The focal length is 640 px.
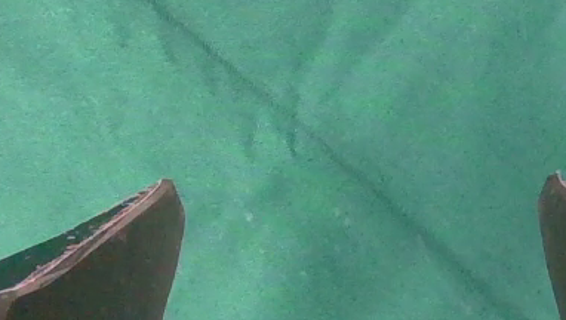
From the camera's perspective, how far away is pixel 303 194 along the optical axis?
213mm

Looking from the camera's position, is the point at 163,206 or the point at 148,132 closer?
the point at 163,206

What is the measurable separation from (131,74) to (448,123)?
104 mm

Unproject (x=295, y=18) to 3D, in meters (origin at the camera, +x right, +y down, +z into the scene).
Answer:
(0.005, -0.046, 0.206)

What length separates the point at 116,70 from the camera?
0.211 metres

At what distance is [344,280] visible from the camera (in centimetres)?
21.6

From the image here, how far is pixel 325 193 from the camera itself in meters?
0.213

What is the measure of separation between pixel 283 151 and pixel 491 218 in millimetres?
73

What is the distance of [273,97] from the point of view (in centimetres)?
21.0

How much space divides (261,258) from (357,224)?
0.111 ft

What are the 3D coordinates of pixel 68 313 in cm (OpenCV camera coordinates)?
(-3.1, 2.2, 9.9)

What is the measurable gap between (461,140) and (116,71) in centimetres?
11.4

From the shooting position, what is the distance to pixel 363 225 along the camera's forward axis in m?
0.214

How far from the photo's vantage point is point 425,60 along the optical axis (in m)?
0.206

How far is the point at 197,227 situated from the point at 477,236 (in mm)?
93

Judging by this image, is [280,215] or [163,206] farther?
[280,215]

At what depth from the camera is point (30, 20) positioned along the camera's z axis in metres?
0.211

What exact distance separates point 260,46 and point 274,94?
0.016 meters

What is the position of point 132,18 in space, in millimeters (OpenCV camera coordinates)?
(-47, -45, 209)

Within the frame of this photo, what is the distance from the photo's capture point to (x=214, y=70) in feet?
0.688
